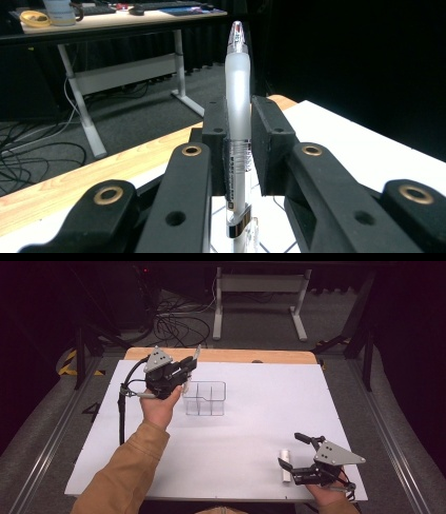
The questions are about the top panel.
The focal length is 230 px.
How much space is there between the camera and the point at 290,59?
1.111 m

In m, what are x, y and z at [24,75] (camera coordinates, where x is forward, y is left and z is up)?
(1.339, 1.172, 0.303)

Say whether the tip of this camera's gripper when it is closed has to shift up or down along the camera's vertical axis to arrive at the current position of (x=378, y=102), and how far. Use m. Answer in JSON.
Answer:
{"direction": "up", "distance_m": 0.080}

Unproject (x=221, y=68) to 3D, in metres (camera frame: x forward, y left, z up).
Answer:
(2.721, 0.020, 0.686)

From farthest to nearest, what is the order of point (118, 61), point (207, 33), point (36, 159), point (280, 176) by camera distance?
point (207, 33) → point (118, 61) → point (36, 159) → point (280, 176)

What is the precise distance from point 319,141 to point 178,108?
1554 millimetres

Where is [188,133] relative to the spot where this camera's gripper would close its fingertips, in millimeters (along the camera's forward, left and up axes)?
(399, 86, -13)

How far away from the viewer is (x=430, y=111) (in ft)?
2.028

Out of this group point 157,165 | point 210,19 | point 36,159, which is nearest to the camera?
point 157,165

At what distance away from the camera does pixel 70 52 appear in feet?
5.209

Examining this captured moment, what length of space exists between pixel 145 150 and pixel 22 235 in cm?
21.7

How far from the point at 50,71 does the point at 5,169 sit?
0.636 m

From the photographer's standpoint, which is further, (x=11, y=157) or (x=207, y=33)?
(x=207, y=33)

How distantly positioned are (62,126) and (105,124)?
12.48 inches

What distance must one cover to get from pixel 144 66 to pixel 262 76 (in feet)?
2.927

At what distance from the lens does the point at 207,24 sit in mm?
1248

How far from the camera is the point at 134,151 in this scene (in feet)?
1.496

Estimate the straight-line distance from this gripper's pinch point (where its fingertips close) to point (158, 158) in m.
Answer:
0.359

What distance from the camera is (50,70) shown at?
146.3cm

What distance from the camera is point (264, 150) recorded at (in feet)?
0.274

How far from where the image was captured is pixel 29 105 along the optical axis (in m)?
1.444

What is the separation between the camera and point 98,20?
1033mm

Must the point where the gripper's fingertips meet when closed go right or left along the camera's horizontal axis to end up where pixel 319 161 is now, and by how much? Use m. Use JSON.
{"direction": "right", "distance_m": 0.020}

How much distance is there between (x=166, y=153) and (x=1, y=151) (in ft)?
5.326

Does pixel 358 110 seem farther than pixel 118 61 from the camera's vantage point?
No

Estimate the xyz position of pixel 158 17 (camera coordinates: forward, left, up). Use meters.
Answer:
(1.152, 0.328, 0.554)

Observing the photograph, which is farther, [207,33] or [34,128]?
[207,33]
